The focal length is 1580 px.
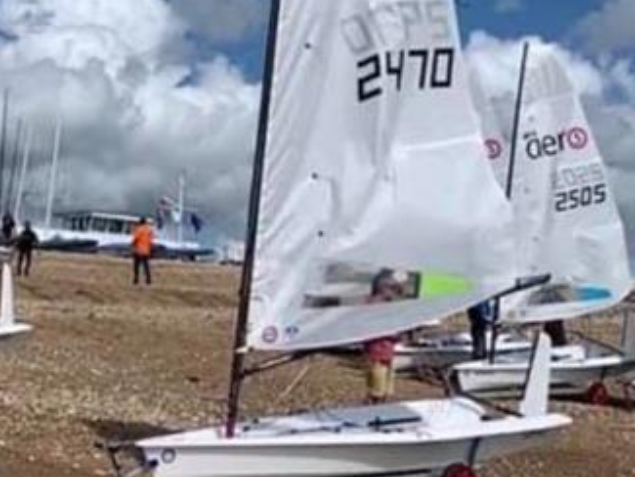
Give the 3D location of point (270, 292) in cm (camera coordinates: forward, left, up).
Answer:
(1297, 38, -44)

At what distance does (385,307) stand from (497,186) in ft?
4.58

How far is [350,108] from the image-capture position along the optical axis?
13042 mm

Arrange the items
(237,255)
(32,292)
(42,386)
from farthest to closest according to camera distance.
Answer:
(237,255)
(32,292)
(42,386)

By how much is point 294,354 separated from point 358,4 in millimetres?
2940

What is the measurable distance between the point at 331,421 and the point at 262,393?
750 cm

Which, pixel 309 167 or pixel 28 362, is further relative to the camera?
pixel 28 362

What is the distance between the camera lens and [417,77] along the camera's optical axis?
517 inches

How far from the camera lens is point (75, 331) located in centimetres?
2637

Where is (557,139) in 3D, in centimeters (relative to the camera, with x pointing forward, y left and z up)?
(2598, -396, 162)

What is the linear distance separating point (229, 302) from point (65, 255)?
15.6 metres

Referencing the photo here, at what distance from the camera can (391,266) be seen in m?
13.0

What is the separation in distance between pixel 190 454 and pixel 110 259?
4343cm

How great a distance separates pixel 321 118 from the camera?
1302 centimetres

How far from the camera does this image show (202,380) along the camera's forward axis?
22.2 metres

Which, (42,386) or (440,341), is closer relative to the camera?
(42,386)

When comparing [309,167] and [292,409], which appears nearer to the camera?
[309,167]

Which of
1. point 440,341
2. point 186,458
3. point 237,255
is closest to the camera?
point 186,458

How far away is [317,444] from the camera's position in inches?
486

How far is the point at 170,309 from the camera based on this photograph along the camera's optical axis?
34324 mm

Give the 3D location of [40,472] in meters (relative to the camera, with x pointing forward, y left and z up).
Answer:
(13.28, 2.29, -1.93)

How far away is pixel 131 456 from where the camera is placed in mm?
13761

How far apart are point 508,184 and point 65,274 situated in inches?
683
